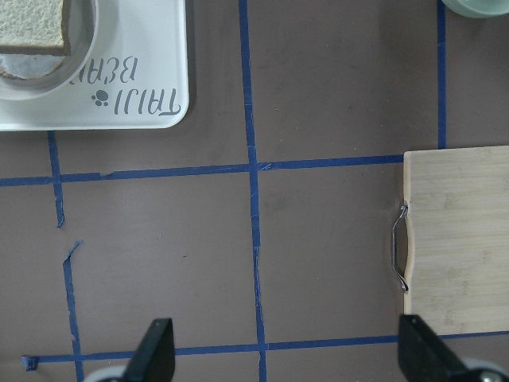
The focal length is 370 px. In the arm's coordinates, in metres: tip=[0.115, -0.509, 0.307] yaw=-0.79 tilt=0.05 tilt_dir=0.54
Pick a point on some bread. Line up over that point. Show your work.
Bread: at (34, 25)
Going straight down, the gripper lands at: (263, 222)
Gap right in the image ≈ -0.238 m
Gap up in the image ≈ 0.226 m
Image right, in the arm's axes = (cos(yaw), sin(yaw)) = (cos(-0.79), sin(-0.79)) = (0.704, -0.710)
Image up, in the arm's axes = (-sin(yaw), cos(yaw)) = (0.710, 0.704)
Move = gap right × image right + gap up × image up = -0.238 × (0.704, -0.710) + 0.226 × (0.710, 0.704) = (-0.007, 0.328) m
New position = tip + move = (0.115, -0.509) + (-0.007, 0.328) = (0.108, -0.181) m
Length of the move = √((-0.007)² + 0.328²) = 0.328 m
Lined up before the move (within 0.02 m)? 0.328 ≥ 0.02, so no
